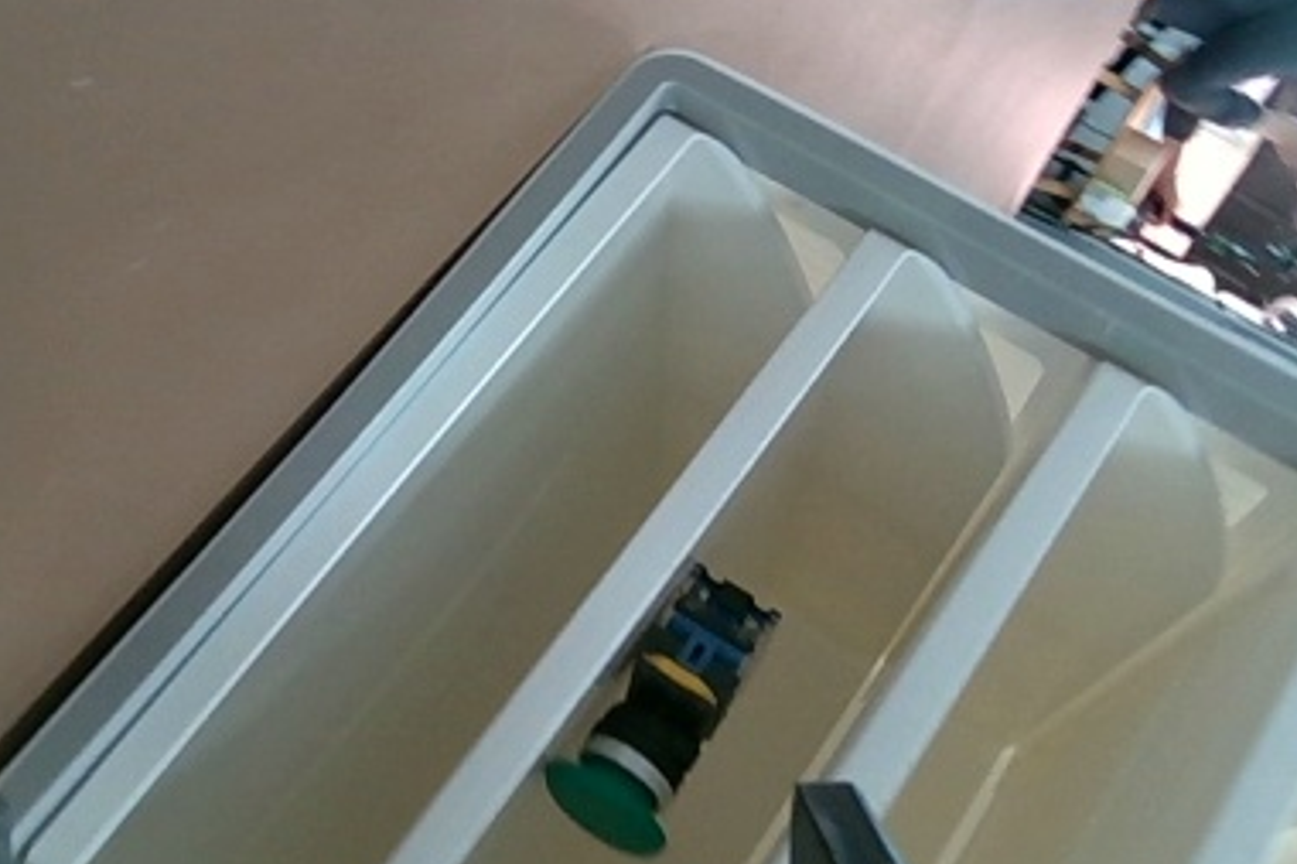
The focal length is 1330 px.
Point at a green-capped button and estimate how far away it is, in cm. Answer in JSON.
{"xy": [660, 725], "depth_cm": 35.7}
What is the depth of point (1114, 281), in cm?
32.3
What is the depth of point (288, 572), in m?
0.317
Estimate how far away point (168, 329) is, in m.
0.262
